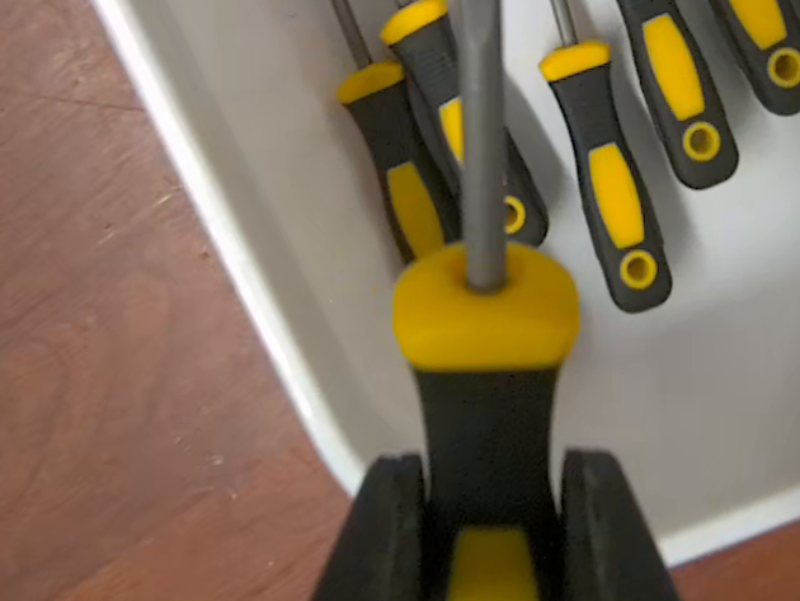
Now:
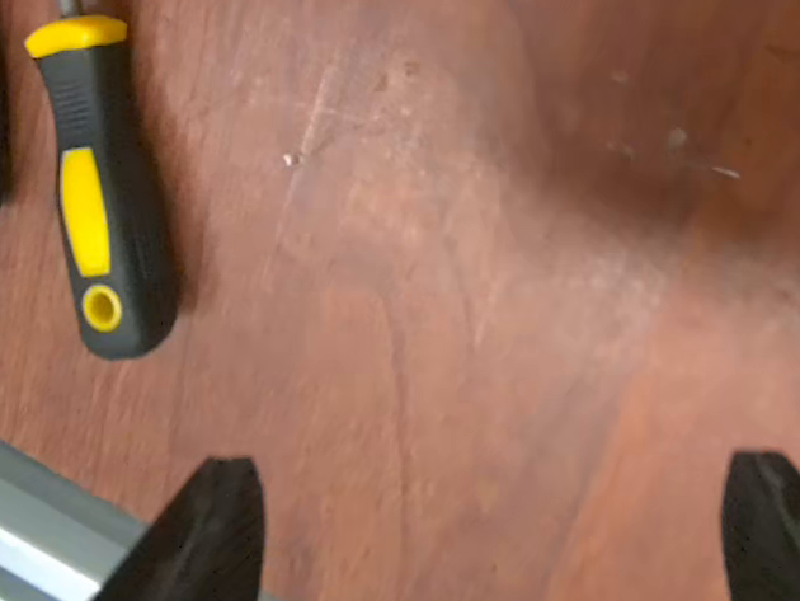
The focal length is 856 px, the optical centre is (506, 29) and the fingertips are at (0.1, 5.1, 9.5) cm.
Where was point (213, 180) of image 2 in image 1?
out of view
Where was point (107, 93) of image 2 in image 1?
out of view
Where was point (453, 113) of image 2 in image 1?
[100, 363]
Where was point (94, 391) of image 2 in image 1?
out of view
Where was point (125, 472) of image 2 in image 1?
out of view
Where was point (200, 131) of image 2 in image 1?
out of view
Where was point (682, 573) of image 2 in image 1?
out of view
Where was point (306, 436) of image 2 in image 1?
out of view
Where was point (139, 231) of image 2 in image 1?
out of view
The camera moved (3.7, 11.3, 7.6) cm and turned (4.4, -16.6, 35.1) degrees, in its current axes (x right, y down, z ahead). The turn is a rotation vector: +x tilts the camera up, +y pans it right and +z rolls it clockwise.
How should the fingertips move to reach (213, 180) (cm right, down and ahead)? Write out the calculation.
Same point in image 1: out of view, so can't triangulate
Depth ~ 16.8 cm
Right of the camera ~ -5.7 cm
Down from the camera ~ 2.8 cm
From the fingertips = (right, down, depth) - fingertips = (-5.7, 2.8, 16.8) - (0.1, 5.1, 9.5) = (-5.8, -2.3, 7.3) cm
Between the fingers? no
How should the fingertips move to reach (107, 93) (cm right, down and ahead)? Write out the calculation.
Same point in image 1: out of view, so can't triangulate
Depth ~ 16.2 cm
Right of the camera = (x - centre x) * depth / focal length = (107 - 506) * 16.2 / 856 = -7.6 cm
Down from the camera = (y - centre y) * depth / focal length = (93 - 29) * 16.2 / 856 = 1.2 cm
From the fingertips = (right, down, depth) - fingertips = (-7.6, 1.2, 16.2) - (0.1, 5.1, 9.5) = (-7.7, -3.9, 6.7) cm
Between the fingers? no
